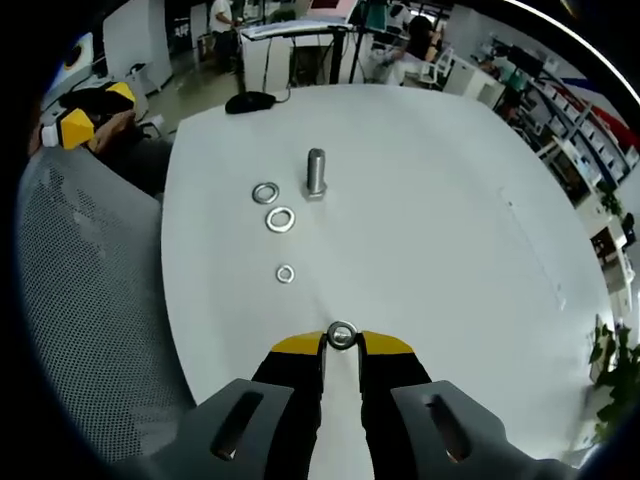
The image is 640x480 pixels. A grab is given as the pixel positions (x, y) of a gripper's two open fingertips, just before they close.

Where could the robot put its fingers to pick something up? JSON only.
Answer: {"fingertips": [[298, 174], [333, 175]]}

